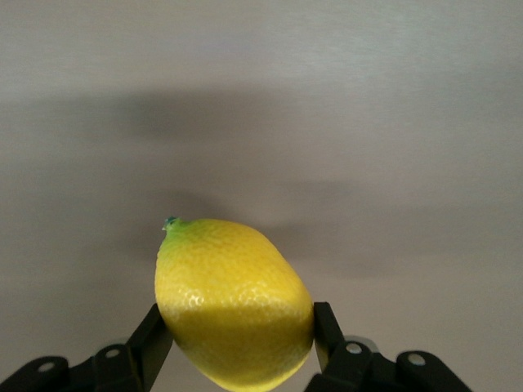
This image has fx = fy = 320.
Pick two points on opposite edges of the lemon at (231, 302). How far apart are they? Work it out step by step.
True span ≈ 9.2 cm
Edges: (166, 223), (291, 374)
Apparent span = sqrt((291 - 166)^2 + (374 - 223)^2) = 196 px
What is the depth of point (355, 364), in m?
0.102
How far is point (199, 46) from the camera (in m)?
0.188
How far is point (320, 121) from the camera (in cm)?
20.2
